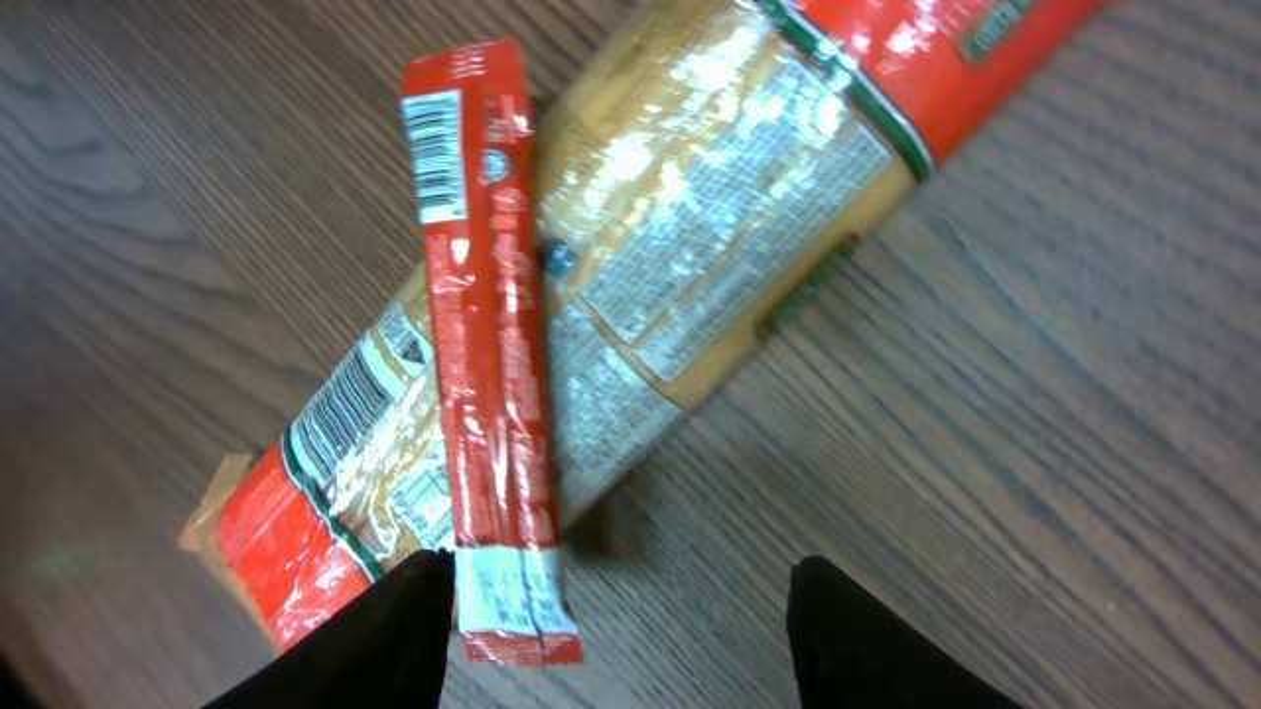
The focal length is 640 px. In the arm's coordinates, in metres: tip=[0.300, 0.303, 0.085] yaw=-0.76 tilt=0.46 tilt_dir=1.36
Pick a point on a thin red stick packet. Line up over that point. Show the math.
Thin red stick packet: pixel (465, 99)
Spot straight below the gripper: (705, 462)
Gap right in the image ~ -0.052 m
Gap up in the image ~ 0.093 m
Image right, in the arm's axes = (cos(yaw), sin(yaw)) = (cos(-0.76), sin(-0.76)) = (0.725, -0.689)
Image up, in the arm's axes = (-sin(yaw), cos(yaw)) = (0.689, 0.725)
Move = gap right * image right + gap up * image up = -0.052 * (0.725, -0.689) + 0.093 * (0.689, 0.725) = (0.026, 0.103) m
Goal = tip + move = (0.300, 0.303) + (0.026, 0.103) = (0.326, 0.406) m
Length of the move = sqrt(0.026**2 + 0.103**2) = 0.106 m
Lined up before moving (within 0.02 m)? 0.106 >= 0.02, so no
